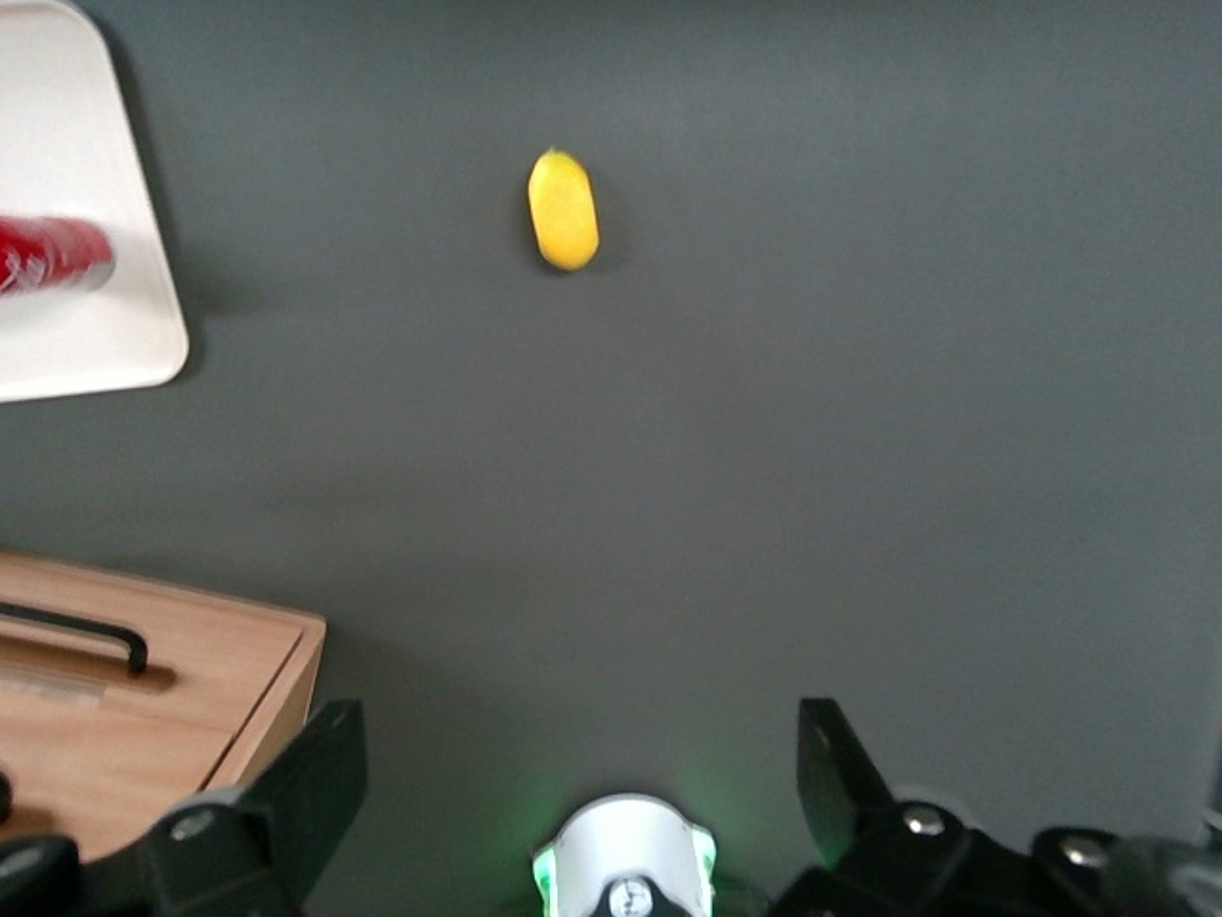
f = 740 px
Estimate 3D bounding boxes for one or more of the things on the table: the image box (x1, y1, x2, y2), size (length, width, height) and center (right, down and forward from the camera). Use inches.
1. yellow mango: [527, 149, 600, 271], [3.3, 1.8, 1.6], [-1.4, -7.3, 21.6] in

